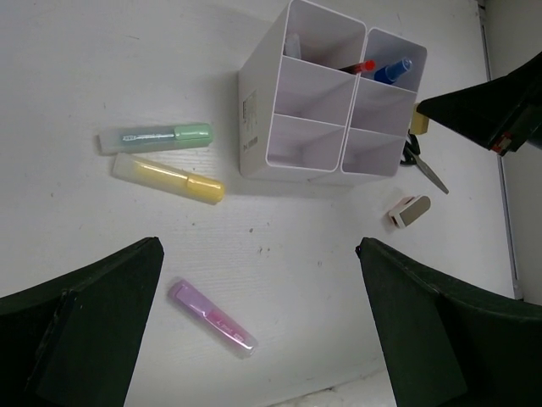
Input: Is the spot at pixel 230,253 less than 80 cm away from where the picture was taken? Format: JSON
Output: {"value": true}
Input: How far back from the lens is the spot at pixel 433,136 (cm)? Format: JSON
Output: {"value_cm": 59.0}
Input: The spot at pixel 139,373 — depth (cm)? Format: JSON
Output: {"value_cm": 32.5}
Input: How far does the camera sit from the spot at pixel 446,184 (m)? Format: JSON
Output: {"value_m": 0.591}
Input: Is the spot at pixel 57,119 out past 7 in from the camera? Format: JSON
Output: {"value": true}
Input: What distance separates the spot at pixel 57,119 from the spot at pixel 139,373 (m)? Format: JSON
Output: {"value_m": 0.260}
